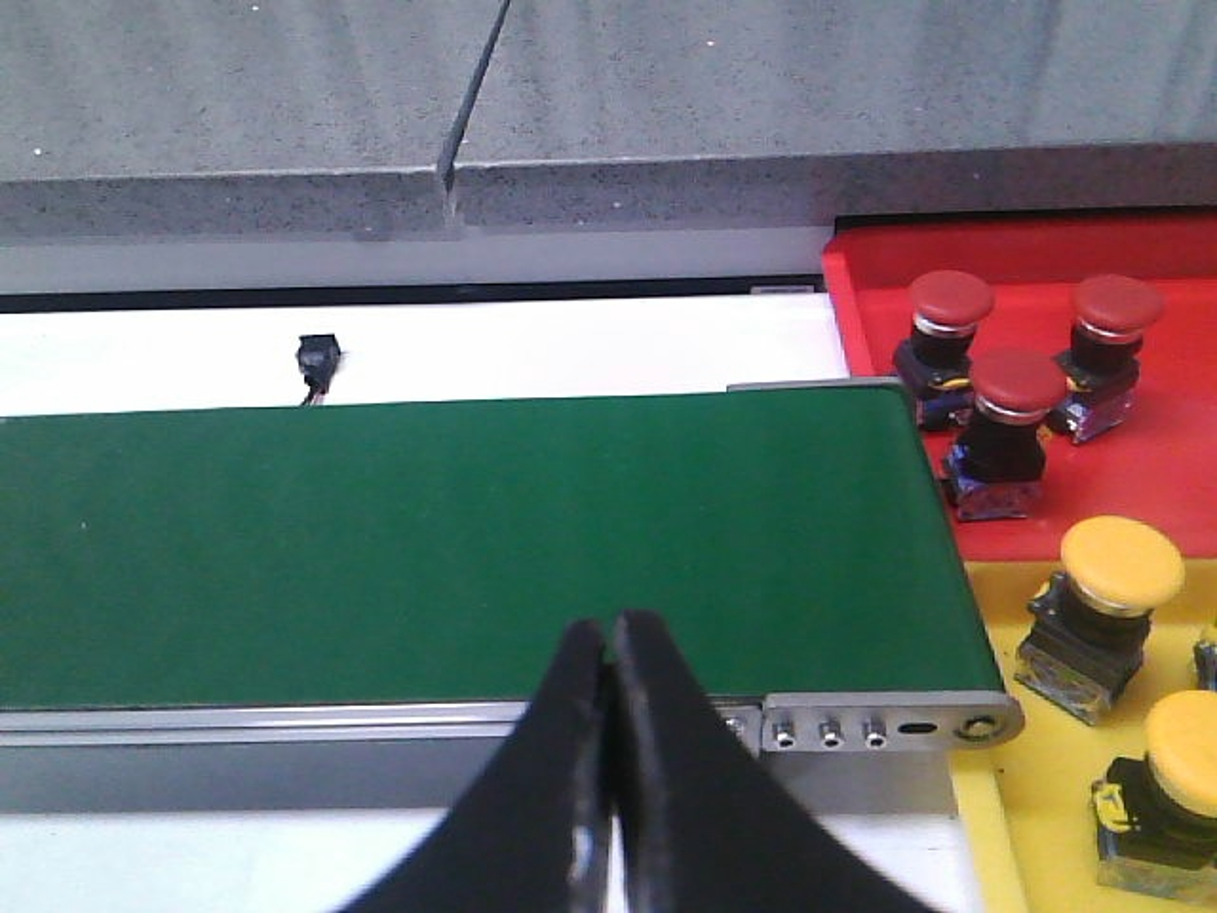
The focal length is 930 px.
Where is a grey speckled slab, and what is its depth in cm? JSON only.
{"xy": [628, 113], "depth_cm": 55.6}
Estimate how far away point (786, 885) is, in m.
0.062
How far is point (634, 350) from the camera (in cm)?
54.5
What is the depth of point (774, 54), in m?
0.606
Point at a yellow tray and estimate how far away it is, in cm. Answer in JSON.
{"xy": [1020, 790], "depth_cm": 34.0}
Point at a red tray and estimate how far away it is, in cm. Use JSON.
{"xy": [1151, 470], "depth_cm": 44.7}
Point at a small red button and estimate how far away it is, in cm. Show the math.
Location: (947, 295)
Opposite edges: (911, 298), (991, 298)
Size in pixels = 991 - 911 = 80 px
Actual size: about 3.5 cm
Distance from the camera = focal length * actual size / size in pixels = 930 * 3.5 / 80 = 40.7 cm
